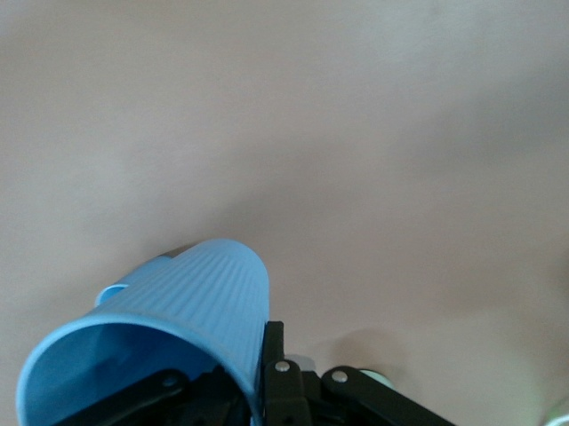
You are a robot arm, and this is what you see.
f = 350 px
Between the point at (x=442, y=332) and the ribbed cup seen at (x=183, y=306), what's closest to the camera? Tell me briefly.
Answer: That would be the ribbed cup seen at (x=183, y=306).
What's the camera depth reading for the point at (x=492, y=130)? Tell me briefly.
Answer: Around 397 mm.
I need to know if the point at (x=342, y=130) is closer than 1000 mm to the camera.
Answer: yes
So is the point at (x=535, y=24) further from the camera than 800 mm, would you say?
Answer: no
